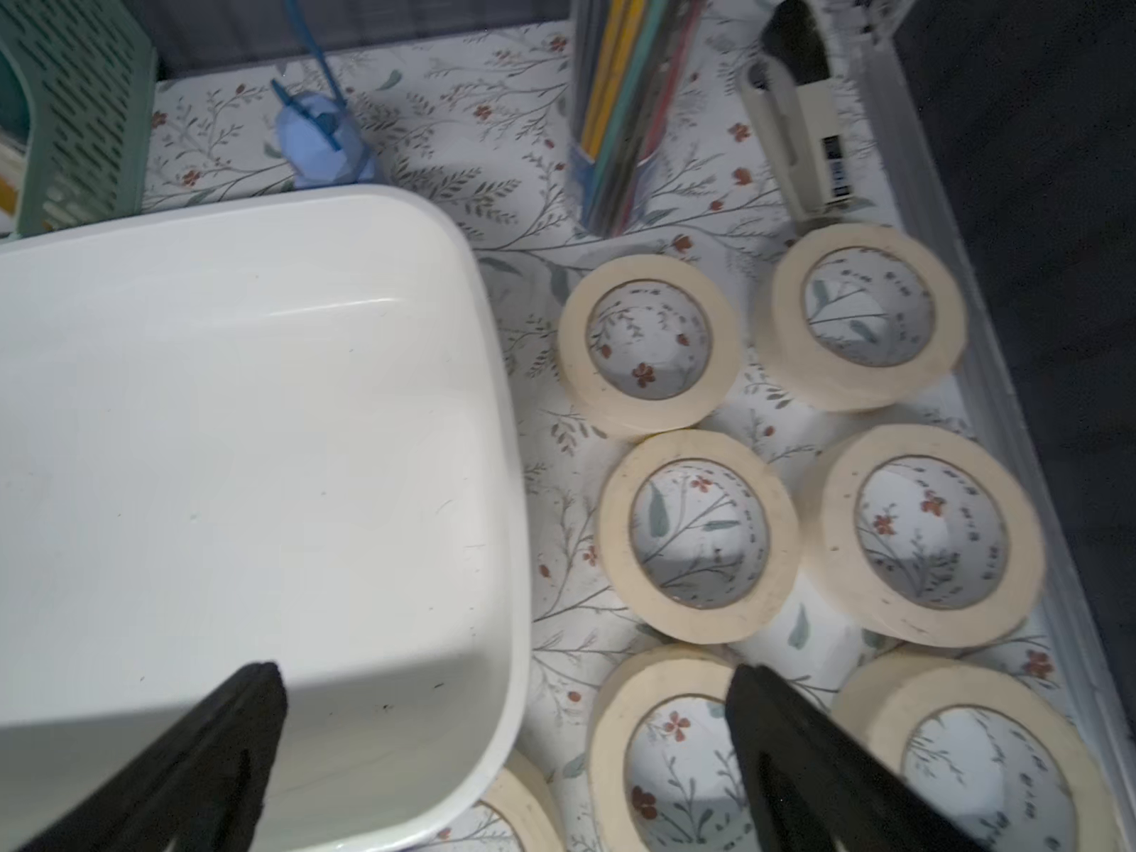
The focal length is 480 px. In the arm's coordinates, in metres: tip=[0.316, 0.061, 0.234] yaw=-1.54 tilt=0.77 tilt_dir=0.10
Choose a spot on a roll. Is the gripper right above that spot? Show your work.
Roll: at (860, 314)
Spot straight below the gripper: (534, 627)
Offset right in the image ≈ 0.235 m
Offset up in the image ≈ 0.192 m
Image right, in the arm's axes = (cos(yaw), sin(yaw)) = (cos(-1.54), sin(-1.54)) = (0.031, -1.000)
Image up, in the arm's axes = (-sin(yaw), cos(yaw)) = (1.000, 0.031)
Move = offset right · image right + offset up · image up = 0.235 · (0.031, -1.000) + 0.192 · (1.000, 0.031) = (0.199, -0.229) m
New position = tip + move = (0.316, 0.061) + (0.199, -0.229) = (0.515, -0.168) m
Length of the move = √(0.199² + (-0.229)²) = 0.303 m
Lined up (within 0.02 m)? 0.303 ≥ 0.02, so no
